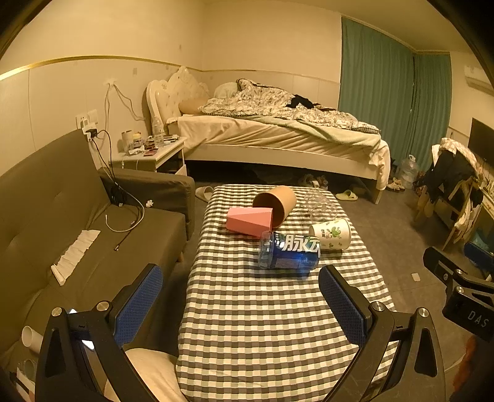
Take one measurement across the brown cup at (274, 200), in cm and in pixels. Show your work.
Real size ≈ 7.3 cm
Opposite edges: (266, 191), (288, 214)
Size in pixels = sqrt((288 - 266)^2 + (214 - 191)^2) = 32 px
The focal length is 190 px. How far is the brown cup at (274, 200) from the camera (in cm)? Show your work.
Distance from the camera = focal length * real size / size in pixels = 190 * 7.3 / 32 = 43.3 cm
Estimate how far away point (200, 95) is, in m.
2.111
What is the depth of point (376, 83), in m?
1.994
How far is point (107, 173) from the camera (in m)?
0.813
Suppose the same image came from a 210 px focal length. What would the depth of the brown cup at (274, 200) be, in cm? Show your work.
Distance from the camera = focal length * real size / size in pixels = 210 * 7.3 / 32 = 47.9 cm
